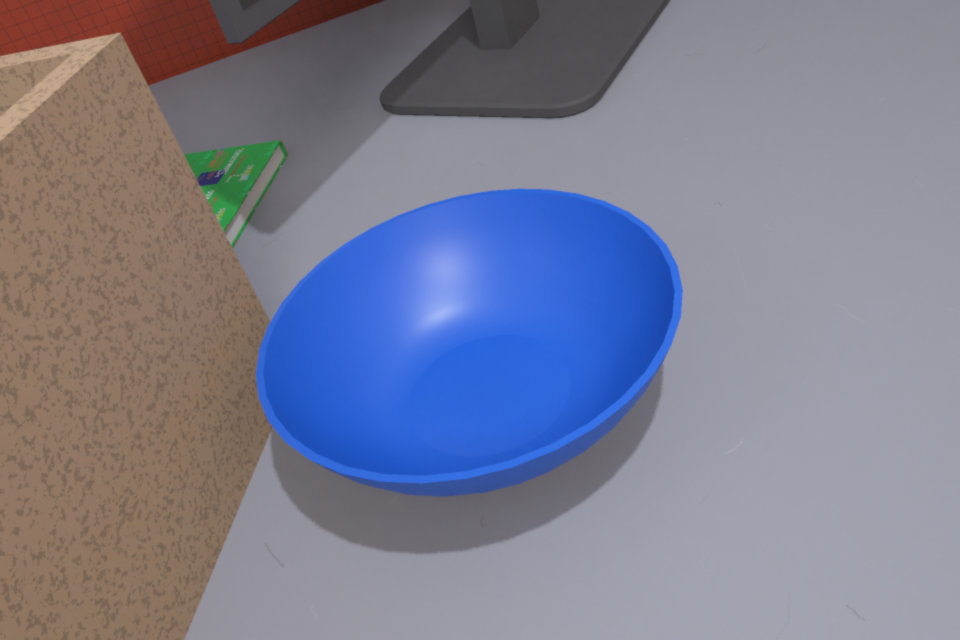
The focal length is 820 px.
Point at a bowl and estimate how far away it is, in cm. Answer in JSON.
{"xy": [471, 341], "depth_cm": 37.9}
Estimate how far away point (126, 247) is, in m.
0.285
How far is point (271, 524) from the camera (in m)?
0.329
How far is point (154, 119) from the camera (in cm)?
30.6
